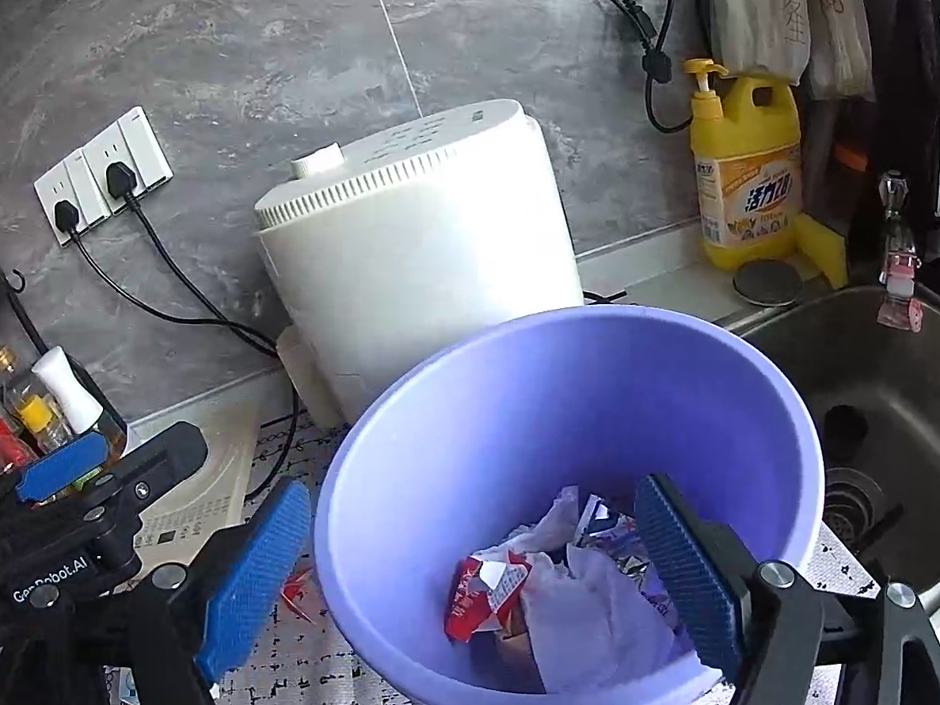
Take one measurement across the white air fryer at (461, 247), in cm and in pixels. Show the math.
Physical span ≈ 18.7 cm
Edges: (283, 301), (564, 217)
Span in the image = √((564 - 283)² + (301 - 217)²) = 293 px
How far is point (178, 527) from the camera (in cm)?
39.3
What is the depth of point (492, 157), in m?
0.246
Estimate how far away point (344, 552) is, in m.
0.171
